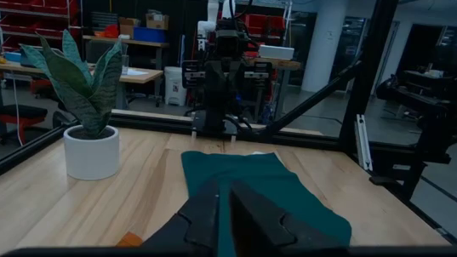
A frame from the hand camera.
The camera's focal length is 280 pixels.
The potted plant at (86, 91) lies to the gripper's left.
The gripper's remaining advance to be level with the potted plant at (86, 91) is 33.3 cm.
